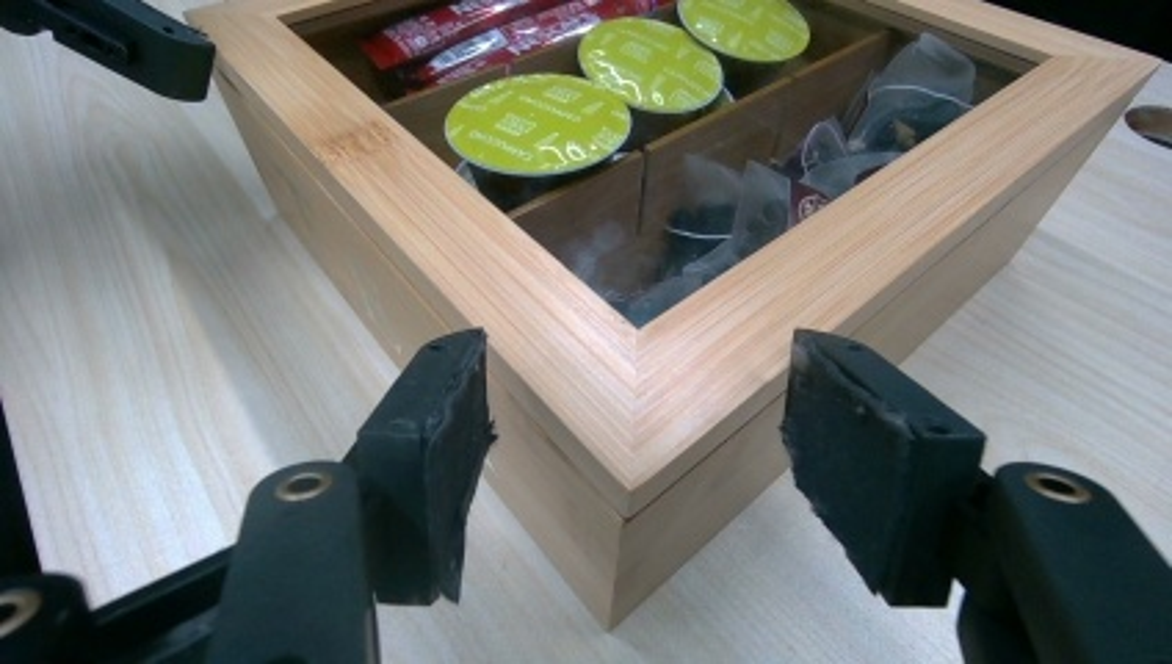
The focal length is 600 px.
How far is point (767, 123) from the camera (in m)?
0.206
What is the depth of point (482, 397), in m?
0.097
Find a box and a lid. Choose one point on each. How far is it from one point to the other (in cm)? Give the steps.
Box: pixel (637, 408), depth ≈ 10.4 cm
Lid: pixel (534, 125), depth ≈ 16.9 cm
Difference in the image plane ≈ 7.5 cm
Depth difference = 16.9 − 10.4 = 6.5 cm
Distance = √(difference in the image plane² + depth difference²) = √(7.5² + 6.5²) = 9.9 cm
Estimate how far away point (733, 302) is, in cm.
12.0
